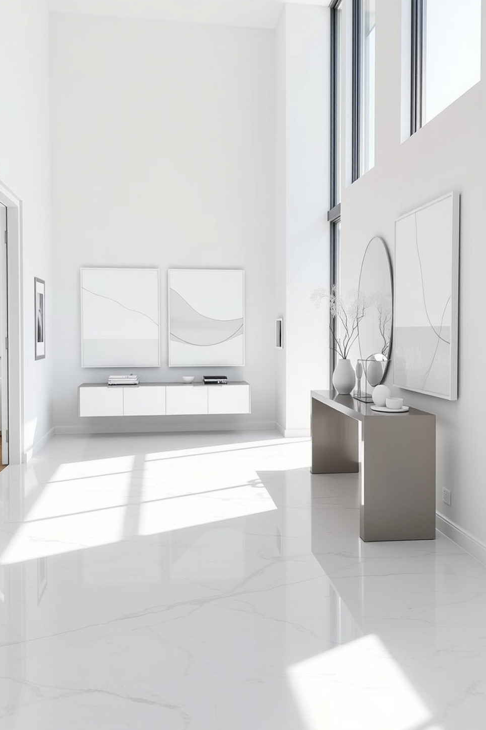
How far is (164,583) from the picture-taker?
304 cm

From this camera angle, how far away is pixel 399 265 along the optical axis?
449cm

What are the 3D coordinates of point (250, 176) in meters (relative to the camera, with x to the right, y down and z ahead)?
(0.09, -2.37, 7.79)

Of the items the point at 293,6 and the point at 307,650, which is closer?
the point at 307,650

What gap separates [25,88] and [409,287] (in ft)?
14.1

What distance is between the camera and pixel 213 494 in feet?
15.7

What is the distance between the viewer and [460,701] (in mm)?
2039

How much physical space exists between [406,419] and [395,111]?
2425mm

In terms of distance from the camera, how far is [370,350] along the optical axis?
5214 mm

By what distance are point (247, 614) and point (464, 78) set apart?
332 cm

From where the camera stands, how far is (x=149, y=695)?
207 centimetres

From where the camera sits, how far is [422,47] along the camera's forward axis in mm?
4416

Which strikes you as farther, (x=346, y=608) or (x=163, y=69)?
(x=163, y=69)

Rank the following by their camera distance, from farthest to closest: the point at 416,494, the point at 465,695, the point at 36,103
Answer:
the point at 36,103 → the point at 416,494 → the point at 465,695

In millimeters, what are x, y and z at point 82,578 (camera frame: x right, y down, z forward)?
(-805, 1070, 3093)

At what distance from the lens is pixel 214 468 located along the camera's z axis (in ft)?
18.6

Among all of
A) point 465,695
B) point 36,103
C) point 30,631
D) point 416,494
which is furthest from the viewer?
point 36,103

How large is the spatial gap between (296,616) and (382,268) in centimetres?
301

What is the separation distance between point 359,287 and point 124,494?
8.78ft

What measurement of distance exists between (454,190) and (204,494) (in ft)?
9.12

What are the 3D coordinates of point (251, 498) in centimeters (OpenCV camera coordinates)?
(6, 100, 465)

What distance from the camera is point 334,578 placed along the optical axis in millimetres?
3109
